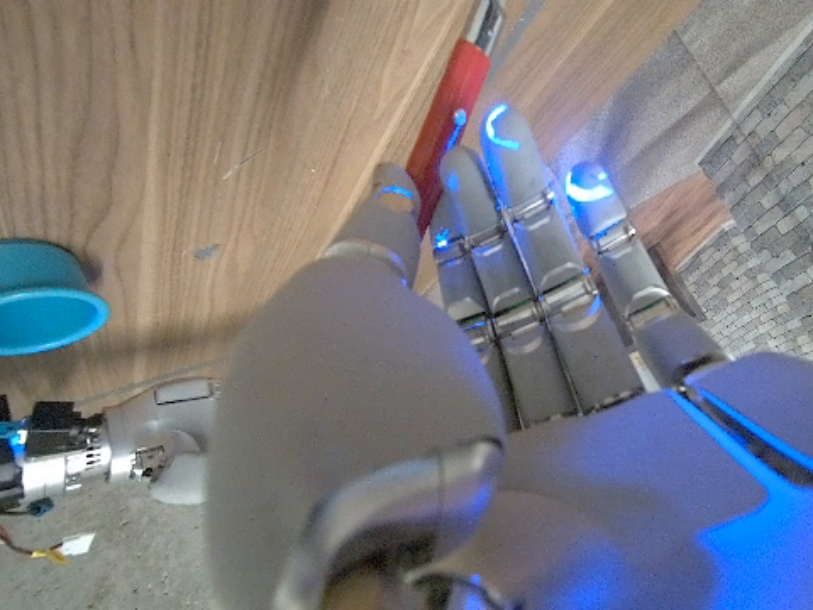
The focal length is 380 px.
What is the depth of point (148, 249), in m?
0.31
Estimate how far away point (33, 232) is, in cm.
24.3
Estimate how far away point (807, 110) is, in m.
0.43
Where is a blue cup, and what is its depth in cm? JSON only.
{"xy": [29, 310], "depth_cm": 25.8}
